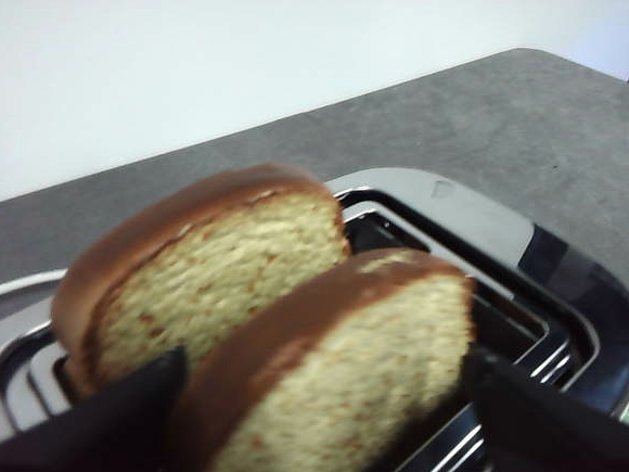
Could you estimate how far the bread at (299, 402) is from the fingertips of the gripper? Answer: Approx. 0.031 meters
